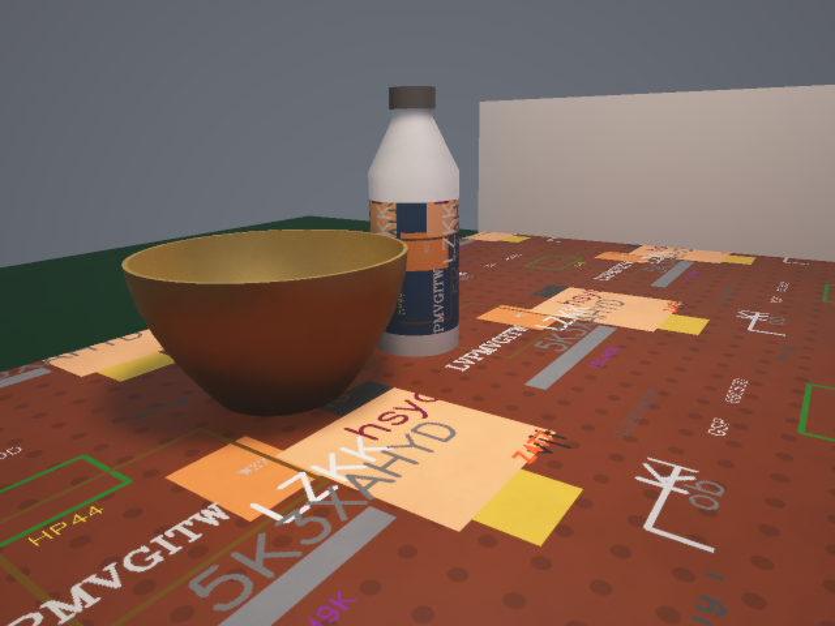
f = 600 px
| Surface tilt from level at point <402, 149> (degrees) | 63° |
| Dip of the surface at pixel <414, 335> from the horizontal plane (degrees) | 89° |
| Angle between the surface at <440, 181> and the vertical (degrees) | 0° |
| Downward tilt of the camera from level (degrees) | 17° |
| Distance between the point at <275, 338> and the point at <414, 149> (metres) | 0.161 m |
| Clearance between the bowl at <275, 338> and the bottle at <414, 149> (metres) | 0.005 m |
